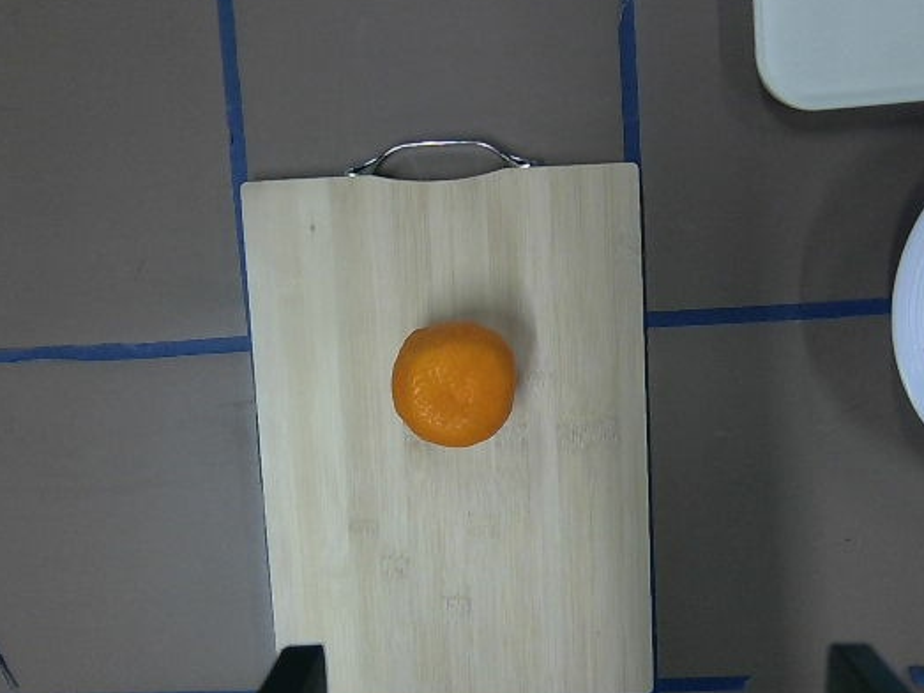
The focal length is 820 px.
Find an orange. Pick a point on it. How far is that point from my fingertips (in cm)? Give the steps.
Where the fingertips would meet: at (569, 666), depth ~ 16.0 cm
Orange: at (456, 368), depth ~ 43.8 cm
Forward = object depth - fingertip depth = 43.8 - 16.0 = 27.8 cm
Right of the fingertips ~ -4.0 cm
Down from the fingertips ~ -5.8 cm
Straight-line distance = sqrt(forward**2 + right**2 + down**2) = sqrt(27.8**2 + (-4.0)**2 + (-5.8)**2) = 28.7 cm
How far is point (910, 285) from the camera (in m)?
0.474
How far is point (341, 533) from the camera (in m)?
0.515
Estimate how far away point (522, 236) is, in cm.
48.9
